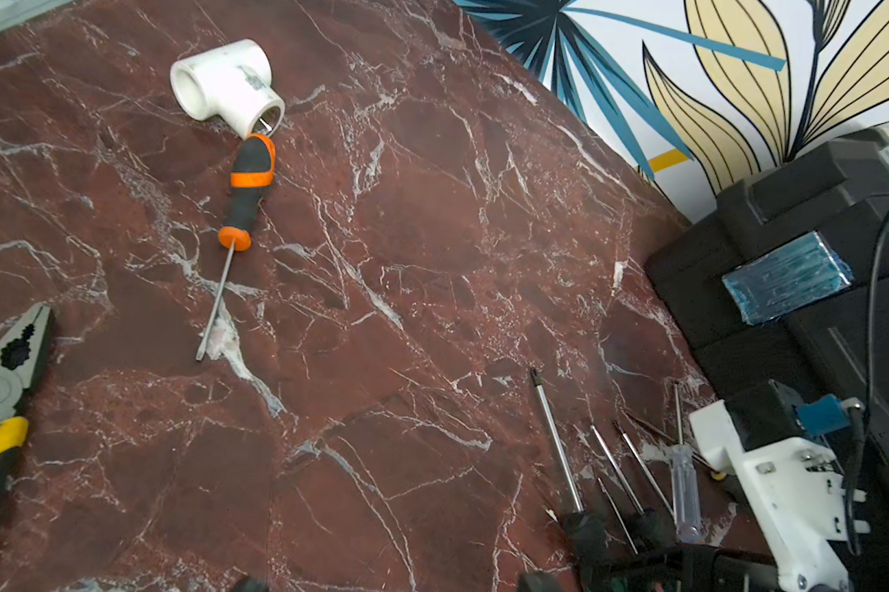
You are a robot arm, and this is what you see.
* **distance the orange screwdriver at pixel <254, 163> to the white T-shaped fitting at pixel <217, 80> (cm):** 5.7
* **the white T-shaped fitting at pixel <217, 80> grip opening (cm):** 6.1
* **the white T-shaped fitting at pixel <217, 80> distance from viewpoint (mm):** 304
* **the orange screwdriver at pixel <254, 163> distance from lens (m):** 0.302
